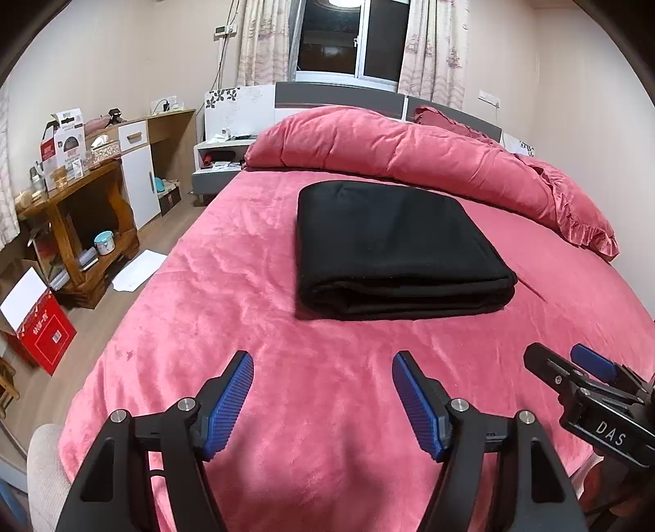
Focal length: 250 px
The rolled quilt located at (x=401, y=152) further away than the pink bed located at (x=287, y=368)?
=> Yes
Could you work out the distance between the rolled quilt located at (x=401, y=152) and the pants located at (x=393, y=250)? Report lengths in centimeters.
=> 53 cm
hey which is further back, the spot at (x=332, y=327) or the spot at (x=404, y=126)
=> The spot at (x=404, y=126)
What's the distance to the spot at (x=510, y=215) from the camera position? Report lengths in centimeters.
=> 66 cm
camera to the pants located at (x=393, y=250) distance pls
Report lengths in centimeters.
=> 28 cm
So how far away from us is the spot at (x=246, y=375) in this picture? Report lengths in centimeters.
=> 11 cm
